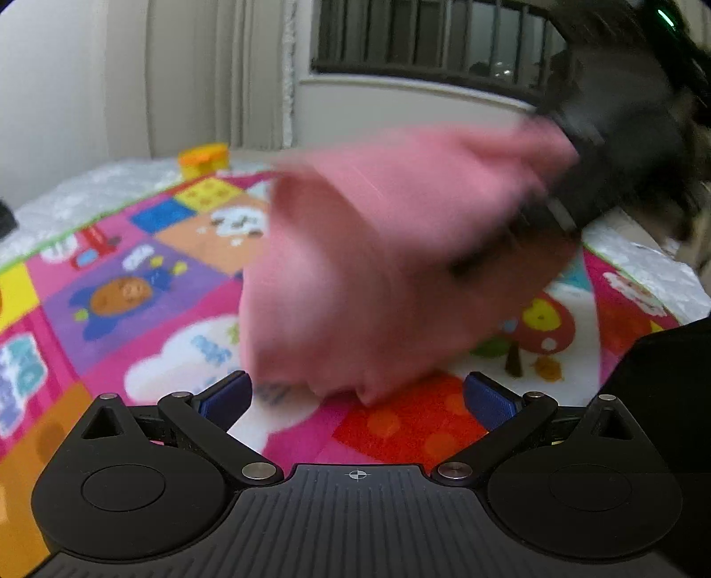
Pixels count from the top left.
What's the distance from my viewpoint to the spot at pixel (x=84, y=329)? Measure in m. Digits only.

0.250

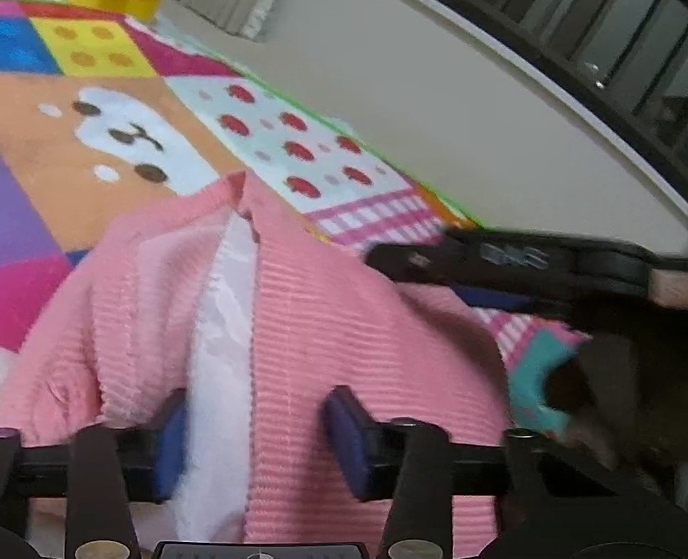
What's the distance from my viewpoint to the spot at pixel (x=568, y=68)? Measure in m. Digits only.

1.268

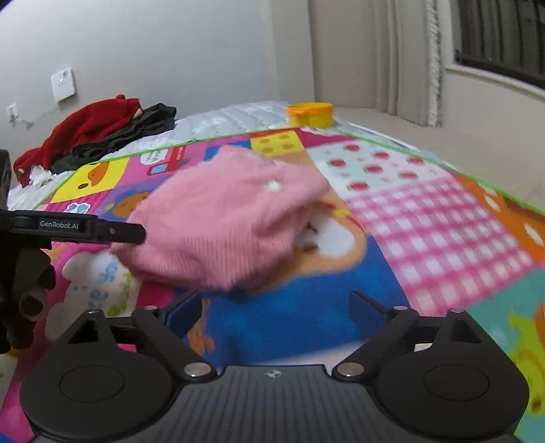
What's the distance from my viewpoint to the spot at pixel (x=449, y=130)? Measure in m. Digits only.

1.075

